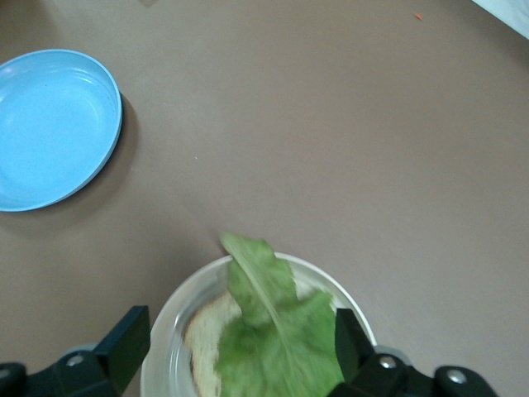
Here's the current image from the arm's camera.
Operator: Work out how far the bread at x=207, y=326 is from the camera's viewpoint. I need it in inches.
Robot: Around 11.2 inches.
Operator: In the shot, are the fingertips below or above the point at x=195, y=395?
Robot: In the shot, the fingertips are above the point at x=195, y=395.
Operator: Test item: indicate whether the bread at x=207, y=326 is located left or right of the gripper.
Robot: Confirmed: left.
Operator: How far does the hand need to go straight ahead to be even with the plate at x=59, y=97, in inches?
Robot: About 9.4 inches along the axis.
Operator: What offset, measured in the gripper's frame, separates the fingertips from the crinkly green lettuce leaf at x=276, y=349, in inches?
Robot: 0.8 inches right, 2.8 inches down and 3.3 inches forward, relative to the hand.
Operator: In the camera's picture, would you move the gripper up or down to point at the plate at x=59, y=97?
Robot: Up.
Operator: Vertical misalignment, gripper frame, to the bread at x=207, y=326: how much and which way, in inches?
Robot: 2.6 inches down relative to the gripper axis.
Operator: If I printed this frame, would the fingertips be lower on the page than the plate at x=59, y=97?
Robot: Yes.
